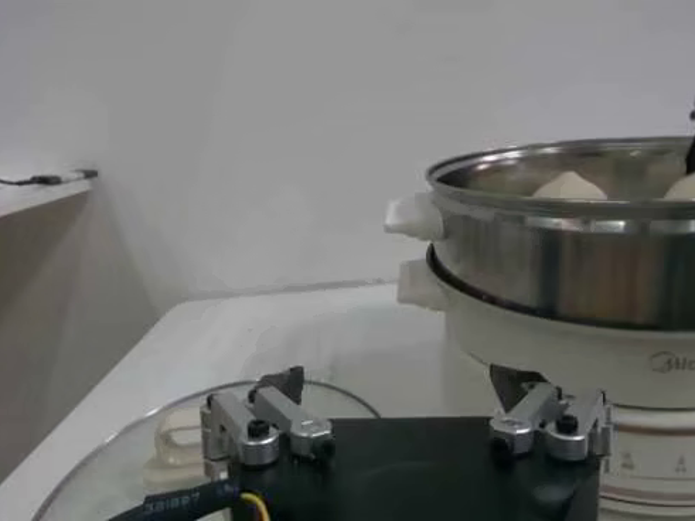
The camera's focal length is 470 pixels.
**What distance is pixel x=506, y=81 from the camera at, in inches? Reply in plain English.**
From where the picture was taken, pixel x=506, y=81 is about 25.2 inches away.

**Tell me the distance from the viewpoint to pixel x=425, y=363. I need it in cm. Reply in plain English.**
The range from the camera to pixel x=425, y=363 is 51.5 centimeters.

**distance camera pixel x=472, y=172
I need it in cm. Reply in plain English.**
The estimated depth of pixel x=472, y=172 from the camera is 44.5 centimeters.

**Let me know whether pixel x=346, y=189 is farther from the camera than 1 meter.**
No

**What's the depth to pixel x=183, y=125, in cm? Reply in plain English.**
Pixel x=183, y=125 lies at roughly 68.7 centimeters from the camera.

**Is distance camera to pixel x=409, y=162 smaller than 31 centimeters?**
No

